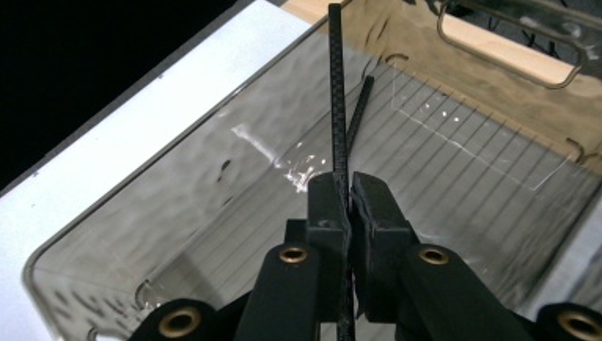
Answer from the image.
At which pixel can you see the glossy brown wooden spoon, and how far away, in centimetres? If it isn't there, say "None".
None
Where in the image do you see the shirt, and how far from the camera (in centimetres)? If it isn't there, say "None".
None
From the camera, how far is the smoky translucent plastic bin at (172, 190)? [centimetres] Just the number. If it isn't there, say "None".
18.4
